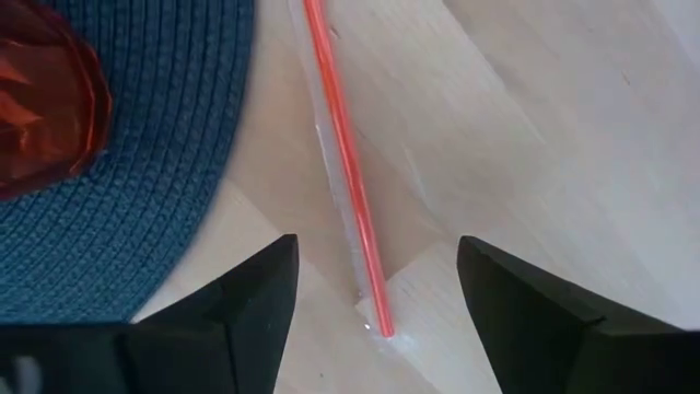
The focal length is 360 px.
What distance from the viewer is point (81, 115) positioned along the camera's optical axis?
123 mm

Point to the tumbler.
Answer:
(44, 104)

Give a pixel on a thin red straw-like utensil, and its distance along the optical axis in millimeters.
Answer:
[349, 163], 137 millimeters

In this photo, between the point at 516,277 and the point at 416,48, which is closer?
the point at 516,277

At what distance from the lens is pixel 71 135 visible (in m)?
0.122

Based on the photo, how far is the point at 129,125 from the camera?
0.442 ft

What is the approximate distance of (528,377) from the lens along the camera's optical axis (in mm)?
73

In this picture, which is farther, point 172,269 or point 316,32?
point 172,269

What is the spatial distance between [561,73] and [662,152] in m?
0.048

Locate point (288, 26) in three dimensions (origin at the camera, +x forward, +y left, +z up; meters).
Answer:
(0.129, 0.022, 0.061)

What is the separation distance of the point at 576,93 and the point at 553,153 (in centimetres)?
2.2

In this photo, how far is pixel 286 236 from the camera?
10.0cm

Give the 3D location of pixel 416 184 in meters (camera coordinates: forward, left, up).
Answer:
(0.137, -0.026, 0.003)

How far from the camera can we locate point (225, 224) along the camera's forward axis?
146mm

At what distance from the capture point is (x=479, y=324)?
93 mm

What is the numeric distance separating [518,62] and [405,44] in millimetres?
41

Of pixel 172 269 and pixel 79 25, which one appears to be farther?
pixel 172 269

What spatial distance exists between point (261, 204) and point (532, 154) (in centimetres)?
10.6

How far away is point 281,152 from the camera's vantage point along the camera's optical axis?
0.139 meters
